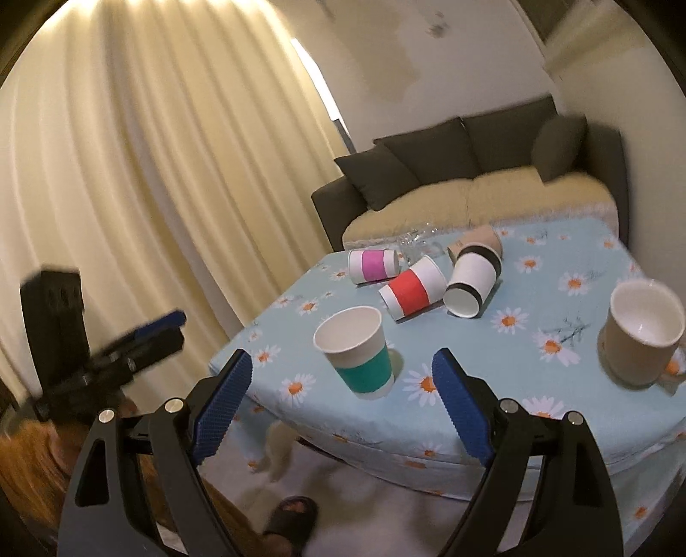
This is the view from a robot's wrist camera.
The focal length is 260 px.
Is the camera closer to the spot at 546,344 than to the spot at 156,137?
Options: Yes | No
Yes
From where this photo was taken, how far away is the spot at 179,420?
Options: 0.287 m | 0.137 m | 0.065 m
0.065 m
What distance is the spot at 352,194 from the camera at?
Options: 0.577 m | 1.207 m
1.207 m
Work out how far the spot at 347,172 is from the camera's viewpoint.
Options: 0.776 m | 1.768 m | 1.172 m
1.172 m
